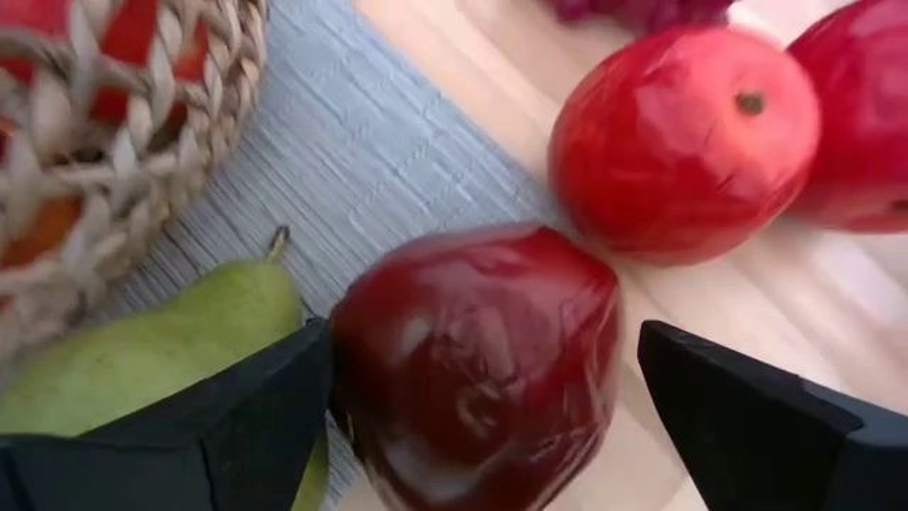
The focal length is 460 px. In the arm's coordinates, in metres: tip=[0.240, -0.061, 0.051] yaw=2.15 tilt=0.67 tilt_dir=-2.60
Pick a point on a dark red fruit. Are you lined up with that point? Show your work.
Dark red fruit: at (475, 361)
Spot straight below the gripper: (495, 336)
Error right in the picture ~ -0.005 m
Error up in the picture ~ -0.006 m
Picture right, in the arm's axes = (cos(yaw), sin(yaw)) = (cos(2.15), sin(2.15)) = (-0.547, 0.837)
Picture up, in the arm's axes = (-sin(yaw), cos(yaw)) = (-0.837, -0.547)
Move = error right * picture right + error up * picture up = -0.005 * (-0.547, 0.837) + (-0.006) * (-0.837, -0.547) = (0.008, -0.001) m
Goal = tip + move = (0.240, -0.061) + (0.008, -0.001) = (0.248, -0.062) m
Length of the move = sqrt(0.008**2 + (-0.001)**2) = 0.008 m
Lined up (within 0.02 m)? 0.008 < 0.02, so yes
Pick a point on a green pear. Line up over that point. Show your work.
Green pear: at (158, 356)
Spot straight below the gripper: (495, 336)
Error right in the picture ~ -0.080 m
Error up in the picture ~ -0.005 m
Picture right, in the arm's axes = (cos(yaw), sin(yaw)) = (cos(2.15), sin(2.15)) = (-0.547, 0.837)
Picture up, in the arm's axes = (-sin(yaw), cos(yaw)) = (-0.837, -0.547)
Move = error right * picture right + error up * picture up = -0.080 * (-0.547, 0.837) + (-0.005) * (-0.837, -0.547) = (0.048, -0.064) m
Goal = tip + move = (0.240, -0.061) + (0.048, -0.064) = (0.288, -0.125) m
Length of the move = sqrt(0.048**2 + (-0.064)**2) = 0.080 m
Lined up before moving (within 0.02 m)? 0.080 >= 0.02, so no
